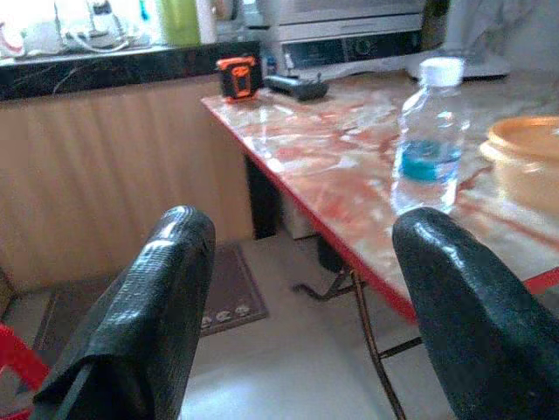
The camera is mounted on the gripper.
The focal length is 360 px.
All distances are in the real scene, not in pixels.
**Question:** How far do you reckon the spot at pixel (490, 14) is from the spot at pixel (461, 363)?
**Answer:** 115 cm

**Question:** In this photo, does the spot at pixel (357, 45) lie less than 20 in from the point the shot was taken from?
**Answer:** No

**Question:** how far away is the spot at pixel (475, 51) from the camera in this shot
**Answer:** 94 cm

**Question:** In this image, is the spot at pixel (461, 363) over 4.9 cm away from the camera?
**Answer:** Yes

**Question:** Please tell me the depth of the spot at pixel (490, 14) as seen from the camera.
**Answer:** 94 cm

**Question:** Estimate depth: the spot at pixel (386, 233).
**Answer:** 32 cm

